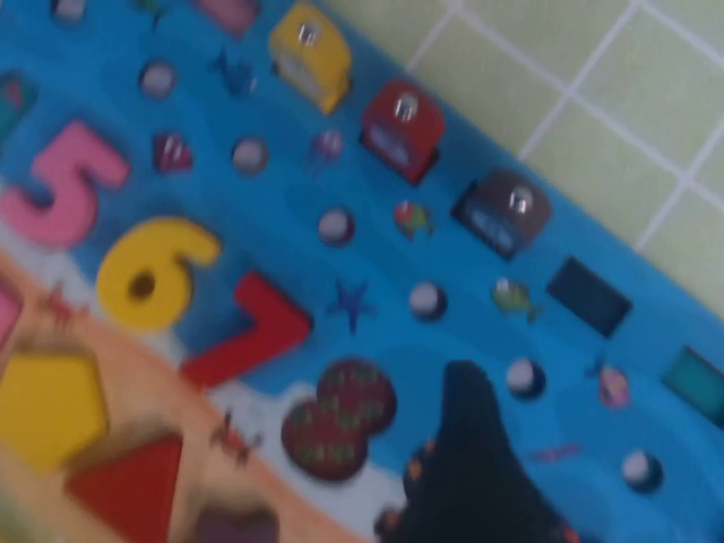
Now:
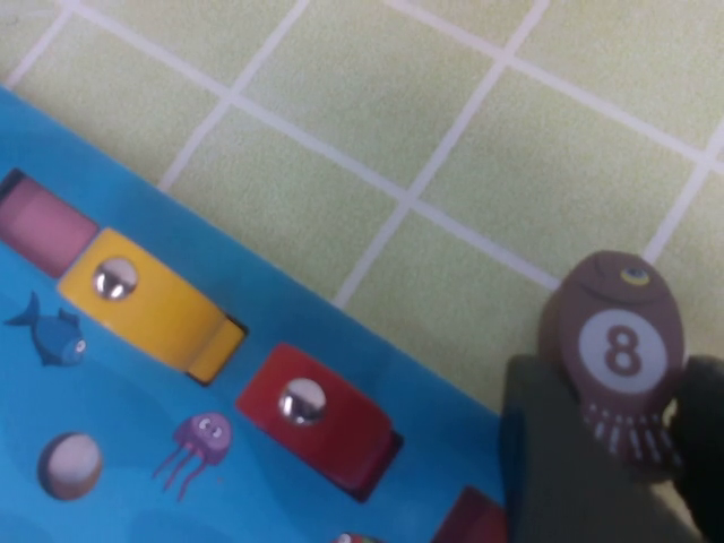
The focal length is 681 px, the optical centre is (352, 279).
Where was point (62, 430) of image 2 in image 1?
[243, 135]
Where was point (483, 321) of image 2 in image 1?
[494, 93]
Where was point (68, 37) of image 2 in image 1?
out of view
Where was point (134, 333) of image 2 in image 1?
[314, 68]
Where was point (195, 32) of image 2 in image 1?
out of view
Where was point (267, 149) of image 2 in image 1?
out of view
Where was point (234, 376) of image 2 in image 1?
[345, 112]
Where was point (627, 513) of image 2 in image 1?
on the gripper
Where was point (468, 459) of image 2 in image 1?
[477, 167]
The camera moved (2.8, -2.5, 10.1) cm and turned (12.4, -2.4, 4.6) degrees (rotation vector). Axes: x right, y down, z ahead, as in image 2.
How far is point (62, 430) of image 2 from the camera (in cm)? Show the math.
In image 1: (243, 135)
Lens distortion: small
Corrected for the turn = (243, 135) rotated by (-12.4, 2.4, -4.6) degrees = (269, 293)
Parallax in x = 269 - 62 = 207 px
Pixels from centre = 269 - 352 = -83 px
Depth = (focal length * move right - pixels from centre * move ahead) / parallax = (681 * 2.8 - (-83) * 10.1) / 207 = (1906.8 - (-838.3)) / 207 = 2745.1 / 207 = 13.3 cm
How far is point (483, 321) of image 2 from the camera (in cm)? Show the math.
In image 1: (494, 93)
Lens distortion: small
Corrected for the turn = (494, 93) rotated by (-12.4, 2.4, -4.6) degrees = (509, 232)
Parallax in y = 232 - 321 = -89 px
Pixels from centre = 232 - 279 = -47 px
Depth = (focal length * move down - pixels from centre * move ahead) / parallax = (681 * (-2.5) - (-47) * 10.1) / (-89) = (-1702.5 - (-474.7)) / (-89) = -1227.8 / (-89) = 13.8 cm
